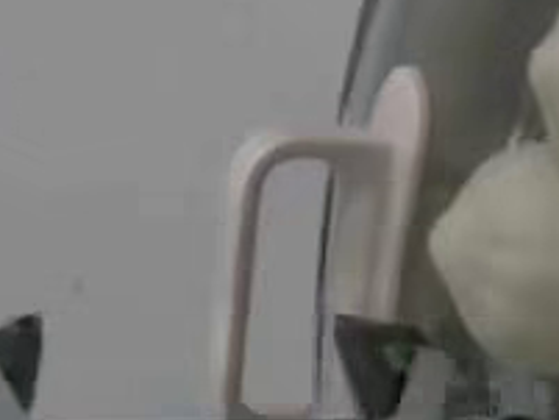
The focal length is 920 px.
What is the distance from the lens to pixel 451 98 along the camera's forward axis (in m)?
0.330

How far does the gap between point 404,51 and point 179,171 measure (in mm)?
221

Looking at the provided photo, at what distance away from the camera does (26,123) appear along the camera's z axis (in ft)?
1.638

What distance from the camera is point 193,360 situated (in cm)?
55.1

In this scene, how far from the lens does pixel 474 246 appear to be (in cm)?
31.5

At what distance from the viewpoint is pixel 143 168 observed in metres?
0.518

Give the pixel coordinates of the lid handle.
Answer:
(240, 271)

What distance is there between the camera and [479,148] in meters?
0.335

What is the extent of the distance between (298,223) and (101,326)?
0.427ft

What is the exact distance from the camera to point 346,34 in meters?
0.522

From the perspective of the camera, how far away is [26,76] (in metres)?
0.493

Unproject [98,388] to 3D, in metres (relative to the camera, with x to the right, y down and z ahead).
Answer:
(-0.109, 0.105, 0.544)

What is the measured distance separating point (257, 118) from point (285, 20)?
57mm

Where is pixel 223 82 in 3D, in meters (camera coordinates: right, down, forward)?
(-0.033, -0.072, 0.514)

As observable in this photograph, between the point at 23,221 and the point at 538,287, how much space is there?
30.9 centimetres
